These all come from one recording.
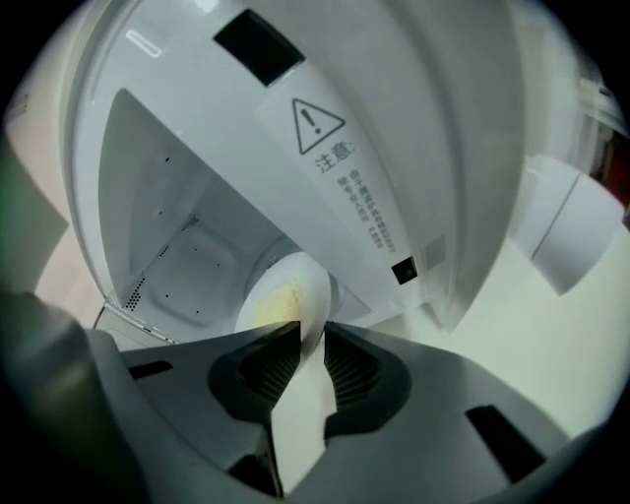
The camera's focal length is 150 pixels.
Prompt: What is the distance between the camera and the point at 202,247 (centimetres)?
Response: Roughly 31.0 centimeters.

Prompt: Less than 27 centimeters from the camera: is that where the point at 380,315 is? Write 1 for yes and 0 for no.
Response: 1

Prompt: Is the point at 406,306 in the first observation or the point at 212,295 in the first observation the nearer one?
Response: The point at 406,306 in the first observation sits closer.

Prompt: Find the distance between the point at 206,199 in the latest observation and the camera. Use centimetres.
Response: 27.9 centimeters, roughly.

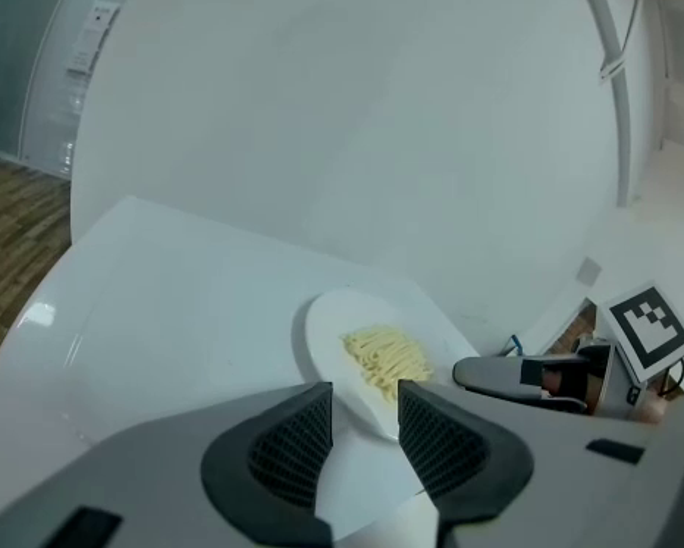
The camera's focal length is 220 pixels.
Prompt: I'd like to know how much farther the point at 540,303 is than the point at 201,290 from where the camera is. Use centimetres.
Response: About 97.9 centimeters.

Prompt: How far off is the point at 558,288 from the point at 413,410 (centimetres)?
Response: Estimated: 180.5 centimeters.

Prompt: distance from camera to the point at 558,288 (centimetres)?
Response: I'd estimate 113.2 centimeters.

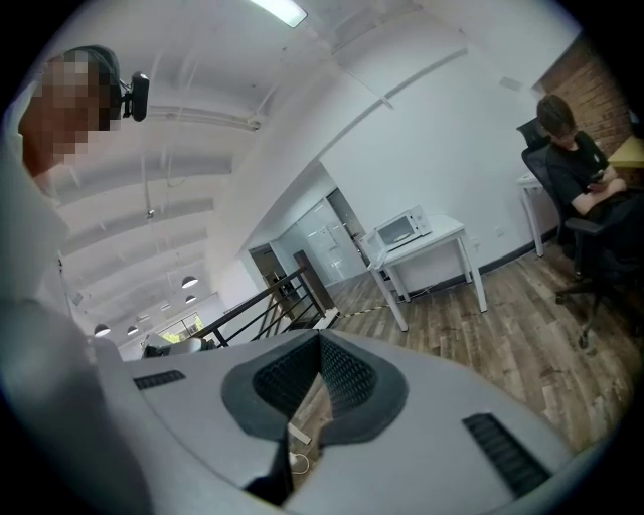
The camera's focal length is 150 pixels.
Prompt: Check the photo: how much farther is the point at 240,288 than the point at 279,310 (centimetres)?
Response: Looks like 134.3 centimeters.

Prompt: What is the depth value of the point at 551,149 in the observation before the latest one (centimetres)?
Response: That's 44.4 centimeters.

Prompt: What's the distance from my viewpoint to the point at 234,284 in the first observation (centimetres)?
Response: That's 31.5 centimeters.

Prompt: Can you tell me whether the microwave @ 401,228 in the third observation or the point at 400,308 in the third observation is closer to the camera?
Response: The closer one is the microwave @ 401,228 in the third observation.

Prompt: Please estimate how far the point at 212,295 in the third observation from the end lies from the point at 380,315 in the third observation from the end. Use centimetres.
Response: Estimated: 31.9 centimeters.

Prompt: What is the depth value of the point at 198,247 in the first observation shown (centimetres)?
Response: I'd say 30.1 centimeters.

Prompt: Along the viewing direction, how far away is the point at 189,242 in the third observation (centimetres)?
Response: Approximately 394.4 centimeters.

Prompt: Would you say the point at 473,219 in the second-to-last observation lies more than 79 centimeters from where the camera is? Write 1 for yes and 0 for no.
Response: 0

